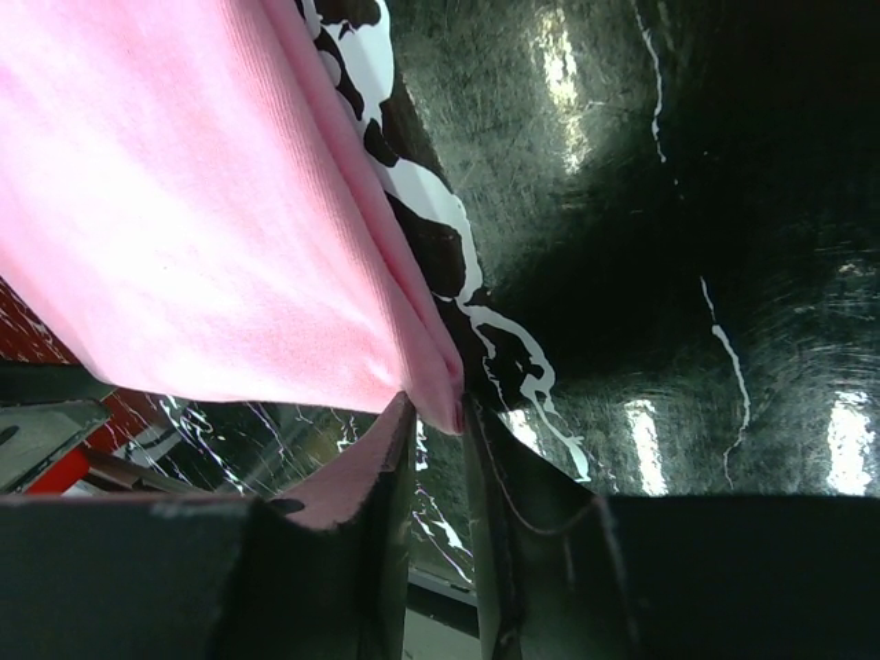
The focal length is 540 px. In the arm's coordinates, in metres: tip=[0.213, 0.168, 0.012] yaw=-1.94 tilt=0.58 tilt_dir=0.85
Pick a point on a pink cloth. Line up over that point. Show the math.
Pink cloth: at (200, 233)
Spot straight below the gripper: (439, 406)
Gap right in the image: about -0.075 m
Gap up in the image: about 0.036 m
Image right, in the arm's axes = (cos(yaw), sin(yaw)) = (cos(-1.94), sin(-1.94)) = (-0.361, -0.933)
Image up, in the arm's axes = (-sin(yaw), cos(yaw)) = (0.933, -0.361)
Move = gap right * image right + gap up * image up = -0.075 * (-0.361, -0.933) + 0.036 * (0.933, -0.361) = (0.061, 0.057) m
Target = tip + move = (0.213, 0.168) + (0.061, 0.057) = (0.274, 0.225) m
Distance to move = sqrt(0.061^2 + 0.057^2) = 0.083 m
Lined up already (within 0.02 m)? 0.083 >= 0.02, so no
